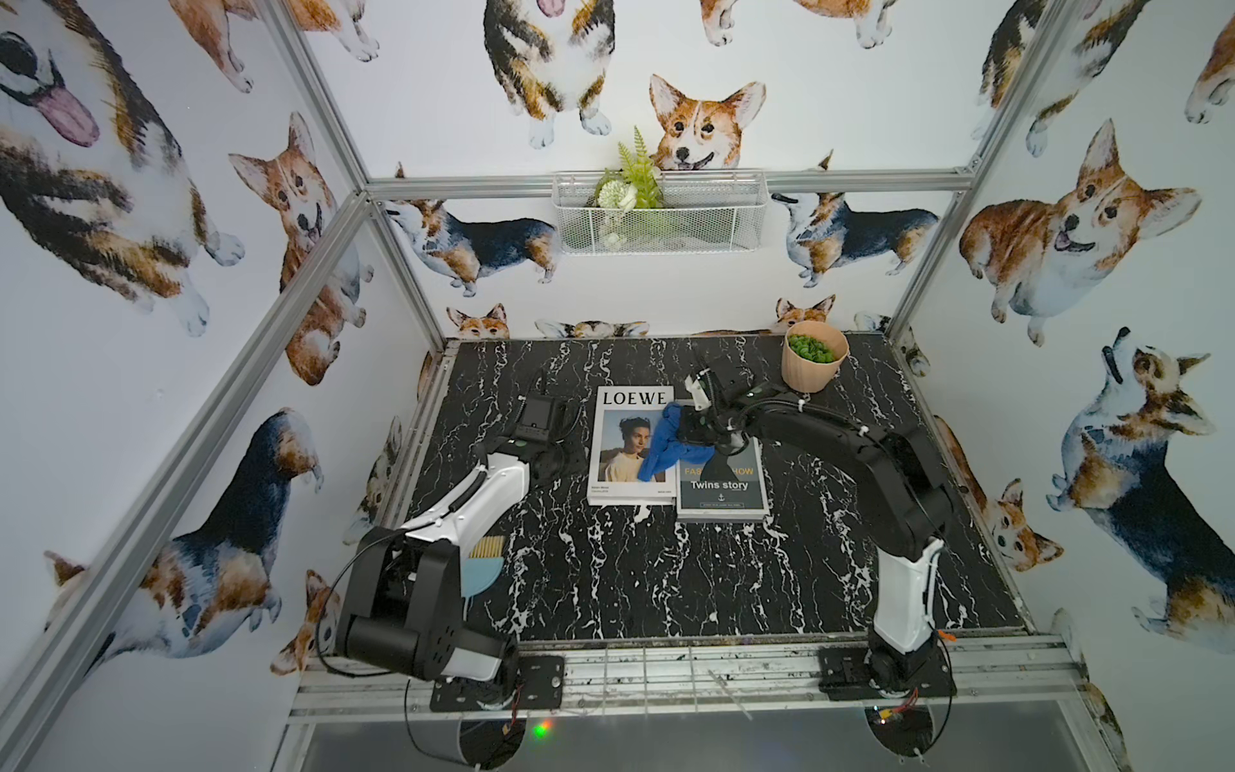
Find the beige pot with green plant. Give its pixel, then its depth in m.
(814, 352), 1.053 m
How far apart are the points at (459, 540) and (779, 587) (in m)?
0.60
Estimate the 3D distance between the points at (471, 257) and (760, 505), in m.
0.81
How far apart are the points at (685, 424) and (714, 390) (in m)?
0.11
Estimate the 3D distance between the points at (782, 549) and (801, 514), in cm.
8.4
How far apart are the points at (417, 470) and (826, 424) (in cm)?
83.5
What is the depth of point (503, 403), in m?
1.12
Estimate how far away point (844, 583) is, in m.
0.85
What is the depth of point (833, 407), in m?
1.10
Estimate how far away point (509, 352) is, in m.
1.22
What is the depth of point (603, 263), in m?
1.11
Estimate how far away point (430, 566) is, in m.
0.44
